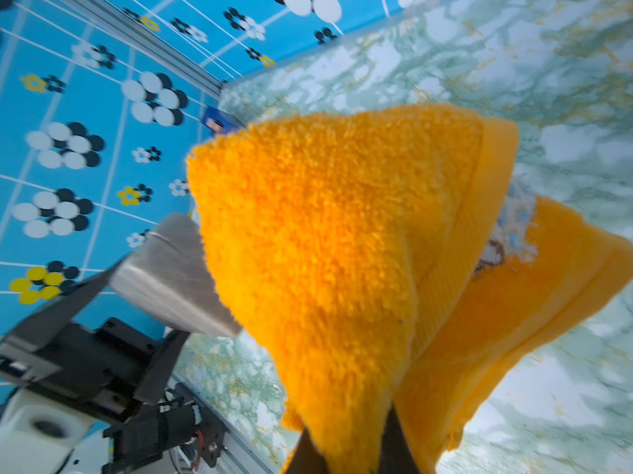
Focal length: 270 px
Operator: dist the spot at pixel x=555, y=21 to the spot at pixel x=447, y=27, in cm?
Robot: 12.8 cm.
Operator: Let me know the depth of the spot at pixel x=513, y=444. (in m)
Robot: 0.249 m.
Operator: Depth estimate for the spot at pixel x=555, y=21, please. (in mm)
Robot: 277 mm.
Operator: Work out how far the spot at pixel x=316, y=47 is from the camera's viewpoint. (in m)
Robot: 0.539 m.
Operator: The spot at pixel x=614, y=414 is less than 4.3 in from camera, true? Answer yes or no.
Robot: No.
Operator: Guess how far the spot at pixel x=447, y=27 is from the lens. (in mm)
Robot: 358 mm.
